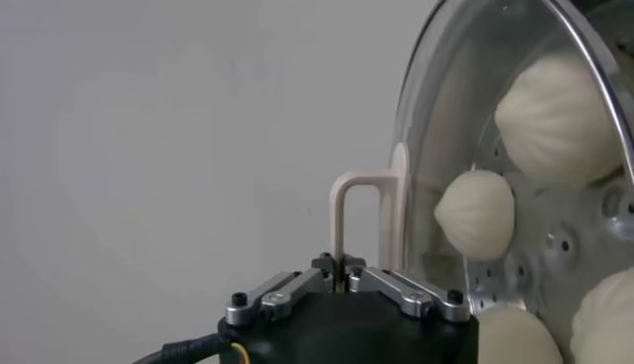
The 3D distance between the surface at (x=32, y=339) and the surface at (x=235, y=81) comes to 59 centimeters.
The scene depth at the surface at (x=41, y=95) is 50 centimeters.
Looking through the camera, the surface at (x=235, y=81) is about 51 centimeters away.
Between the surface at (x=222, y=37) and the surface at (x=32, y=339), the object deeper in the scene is the surface at (x=32, y=339).
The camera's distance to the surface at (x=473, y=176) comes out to 30 centimeters.
